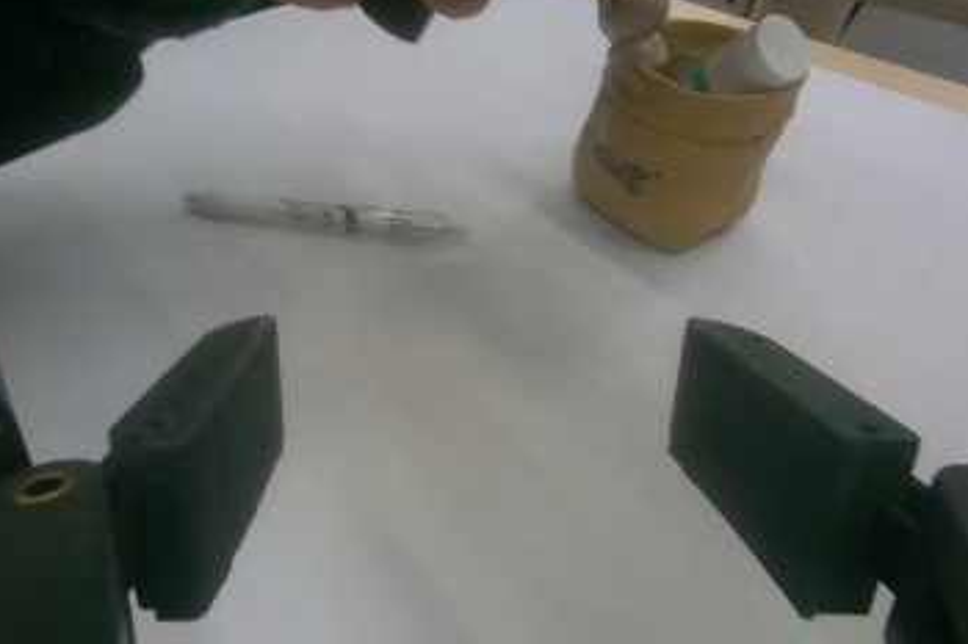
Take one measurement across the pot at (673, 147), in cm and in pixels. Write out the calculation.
Real span ~ 7.6 cm
Edges: (598, 94), (761, 169)
Span in the image = sqrt((761 - 598)**2 + (169 - 94)**2) = 179 px
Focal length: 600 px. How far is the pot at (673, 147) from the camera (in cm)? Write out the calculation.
Distance = focal length * real span / span in the image = 600 * 7.6 / 179 = 25.5 cm
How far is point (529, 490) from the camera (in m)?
0.20
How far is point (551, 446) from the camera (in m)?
0.21
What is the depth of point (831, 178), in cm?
31.6
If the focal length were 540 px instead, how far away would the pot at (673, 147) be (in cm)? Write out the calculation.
Distance = focal length * real span / span in the image = 540 * 7.6 / 179 = 22.9 cm
